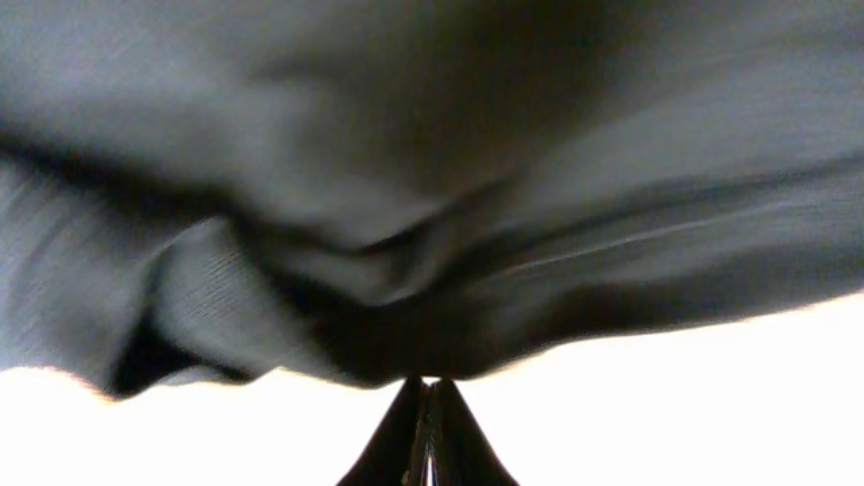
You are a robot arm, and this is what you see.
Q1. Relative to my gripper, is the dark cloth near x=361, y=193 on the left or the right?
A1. left

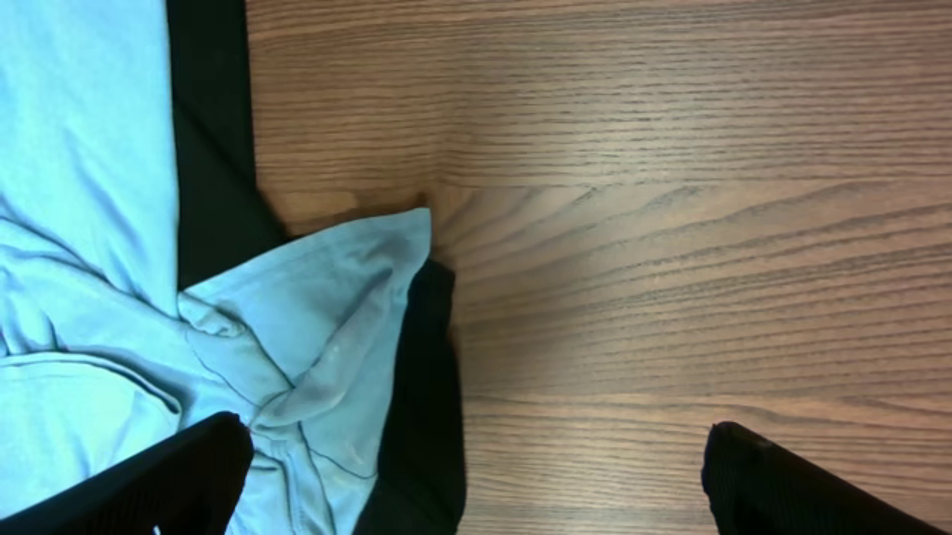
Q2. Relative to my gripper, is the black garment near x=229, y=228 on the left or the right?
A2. left

